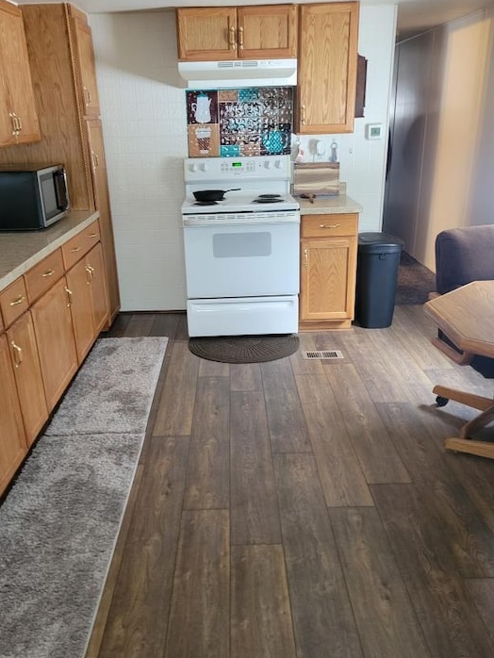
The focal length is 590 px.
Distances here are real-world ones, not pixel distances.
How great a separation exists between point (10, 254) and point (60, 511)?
4.00 ft

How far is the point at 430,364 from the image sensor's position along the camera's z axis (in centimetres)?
371

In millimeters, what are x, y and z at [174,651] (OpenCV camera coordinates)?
(-213, 952, 1721)

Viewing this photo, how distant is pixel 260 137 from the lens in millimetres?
4343

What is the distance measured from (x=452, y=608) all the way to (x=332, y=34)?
3488 mm

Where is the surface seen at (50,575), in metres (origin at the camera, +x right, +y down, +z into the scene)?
(-0.68, 0.85, 2.01)

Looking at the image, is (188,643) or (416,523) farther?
(416,523)

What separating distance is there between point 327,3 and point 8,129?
2163 mm

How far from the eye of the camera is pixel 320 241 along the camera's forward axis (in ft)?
13.4

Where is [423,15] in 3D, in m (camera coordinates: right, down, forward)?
(1.38, -2.45, 4.76)

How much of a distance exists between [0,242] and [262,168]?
206 cm

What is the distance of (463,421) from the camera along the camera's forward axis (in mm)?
3017

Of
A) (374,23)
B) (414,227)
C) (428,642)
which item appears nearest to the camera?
(428,642)

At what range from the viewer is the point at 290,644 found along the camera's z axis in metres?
1.75

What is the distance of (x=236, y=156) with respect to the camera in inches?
172

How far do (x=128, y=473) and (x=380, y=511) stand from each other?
1.08m

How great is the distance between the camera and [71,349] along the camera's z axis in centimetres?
333

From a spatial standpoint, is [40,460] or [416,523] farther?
[40,460]

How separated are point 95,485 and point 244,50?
288 cm

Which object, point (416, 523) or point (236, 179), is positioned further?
point (236, 179)

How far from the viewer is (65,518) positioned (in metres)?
2.31

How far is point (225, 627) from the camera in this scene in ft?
5.92

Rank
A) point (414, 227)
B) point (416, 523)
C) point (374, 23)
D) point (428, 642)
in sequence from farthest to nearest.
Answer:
point (414, 227) > point (374, 23) > point (416, 523) > point (428, 642)
